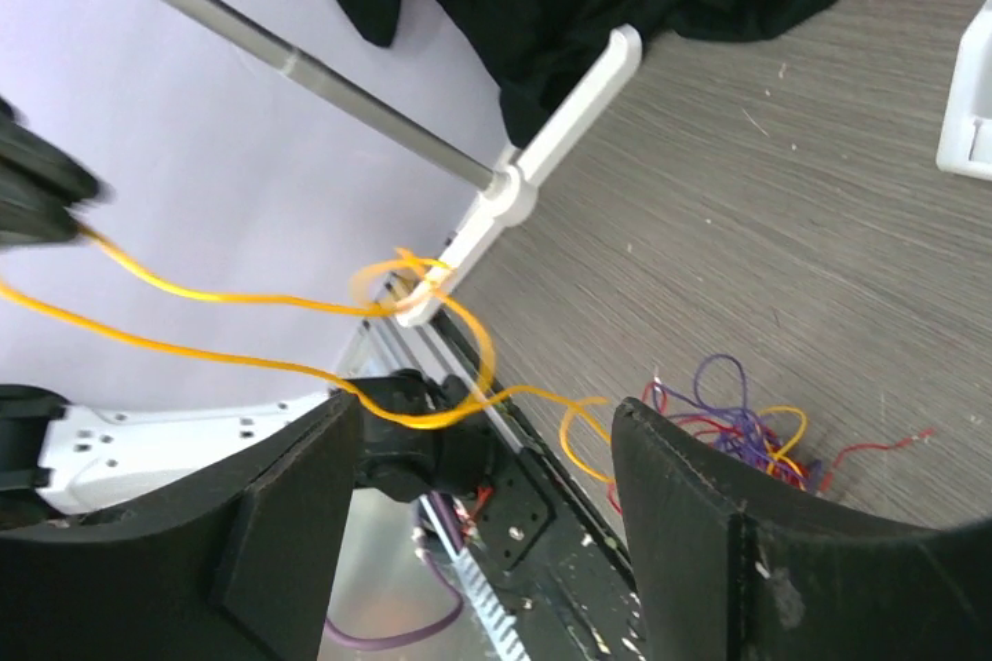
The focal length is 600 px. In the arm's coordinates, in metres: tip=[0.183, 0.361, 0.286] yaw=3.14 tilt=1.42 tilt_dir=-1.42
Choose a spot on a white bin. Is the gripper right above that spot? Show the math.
White bin: pixel (985, 141)
Spot straight below the gripper: (851, 535)
Error right in the image ≈ 0.122 m
Error up in the image ≈ 0.164 m
Image right, in the arm's axes = (cos(yaw), sin(yaw)) = (cos(3.14), sin(3.14)) = (-1.000, 0.002)
Image up, in the arm's axes = (-sin(yaw), cos(yaw)) = (-0.002, -1.000)
Move = error right · image right + error up · image up = 0.122 · (-1.000, 0.002) + 0.164 · (-0.002, -1.000) = (-0.122, -0.164) m
Target = tip + move = (0.183, 0.361) + (-0.122, -0.164) = (0.061, 0.197) m
Distance to move = √((-0.122)² + (-0.164)²) = 0.204 m
Lined up (within 0.02 m)? 0.204 ≥ 0.02, so no
